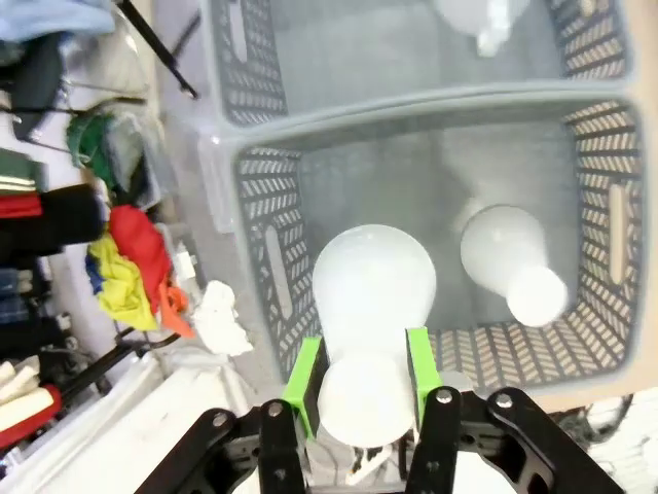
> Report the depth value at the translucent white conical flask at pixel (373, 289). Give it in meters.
approx. 0.186 meters
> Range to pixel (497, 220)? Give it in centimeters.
approx. 30.8 centimeters
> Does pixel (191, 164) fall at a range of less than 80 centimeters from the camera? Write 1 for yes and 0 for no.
0
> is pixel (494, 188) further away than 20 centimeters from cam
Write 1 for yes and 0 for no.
1
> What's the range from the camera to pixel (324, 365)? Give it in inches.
approx. 5.7 inches
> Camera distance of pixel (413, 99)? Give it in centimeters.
approx. 21.6 centimeters
